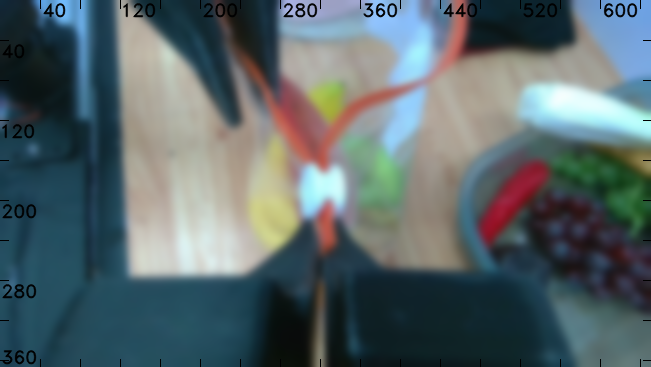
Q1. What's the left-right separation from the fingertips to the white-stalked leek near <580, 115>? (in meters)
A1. 0.236m right.

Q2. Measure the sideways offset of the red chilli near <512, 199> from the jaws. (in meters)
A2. 0.216m right.

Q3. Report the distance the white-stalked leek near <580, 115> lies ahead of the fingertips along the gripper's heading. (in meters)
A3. Roughly 0.154m.

